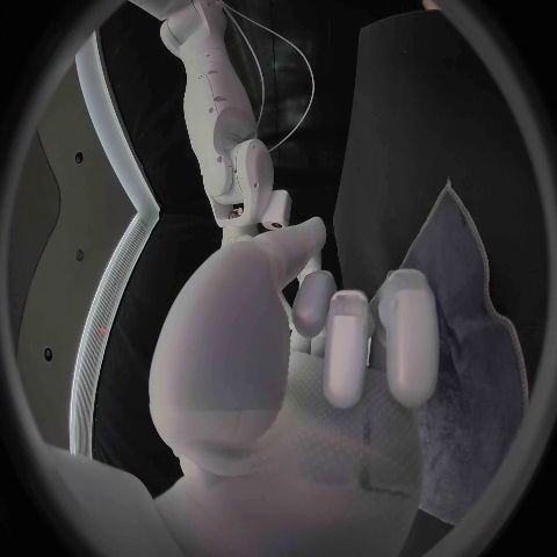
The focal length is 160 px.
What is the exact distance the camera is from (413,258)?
0.575ft

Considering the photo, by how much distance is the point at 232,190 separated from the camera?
0.174 metres

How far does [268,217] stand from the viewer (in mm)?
201

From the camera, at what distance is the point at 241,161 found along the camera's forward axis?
5.89 inches

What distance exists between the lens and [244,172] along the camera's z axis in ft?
0.502

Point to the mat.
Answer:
[464,290]
